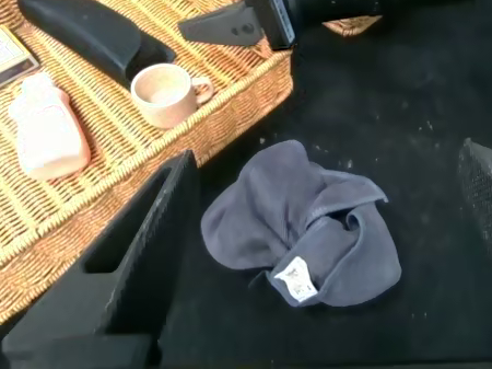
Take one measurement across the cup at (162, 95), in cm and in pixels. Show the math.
Actual size ≈ 5.9 cm
Opposite edges: (141, 113), (189, 73)
Size in the image = √((189 - 141)² + (113 - 73)²) = 62 px
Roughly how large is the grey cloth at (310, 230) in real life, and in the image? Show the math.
Actual size ≈ 14.9 cm
Opposite edges: (231, 184), (397, 281)
Size in the image = √((397 - 231)² + (281 - 184)²) = 192 px
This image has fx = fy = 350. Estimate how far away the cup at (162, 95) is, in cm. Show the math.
Distance from the camera = focal length · actual size / size in the image = 350 · 5.9 / 62 = 33.3 cm
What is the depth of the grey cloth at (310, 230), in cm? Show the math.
Distance from the camera = focal length · actual size / size in the image = 350 · 14.9 / 192 = 27.2 cm
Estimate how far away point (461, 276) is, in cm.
30.2
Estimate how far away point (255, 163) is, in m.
0.279
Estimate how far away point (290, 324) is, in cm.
28.3
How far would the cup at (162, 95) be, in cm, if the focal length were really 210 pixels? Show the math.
Distance from the camera = focal length · actual size / size in the image = 210 · 5.9 / 62 = 20.0 cm
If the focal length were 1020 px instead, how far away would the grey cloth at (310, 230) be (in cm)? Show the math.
Distance from the camera = focal length · actual size / size in the image = 1020 · 14.9 / 192 = 79.2 cm
